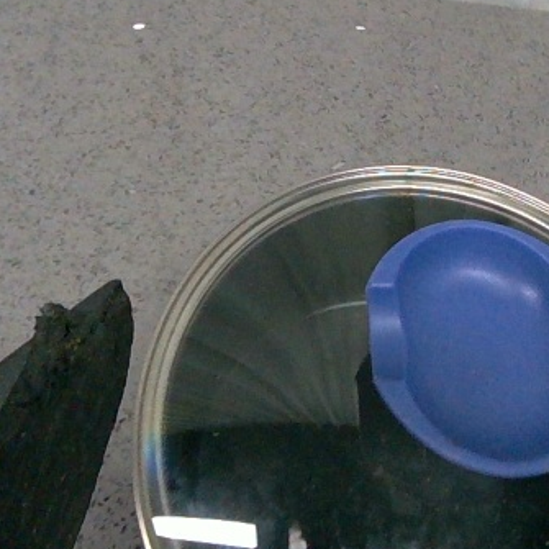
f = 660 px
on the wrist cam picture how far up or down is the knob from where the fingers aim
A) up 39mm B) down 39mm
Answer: B)
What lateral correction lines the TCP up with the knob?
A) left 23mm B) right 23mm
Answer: B)
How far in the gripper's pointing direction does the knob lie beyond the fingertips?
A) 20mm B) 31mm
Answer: B)
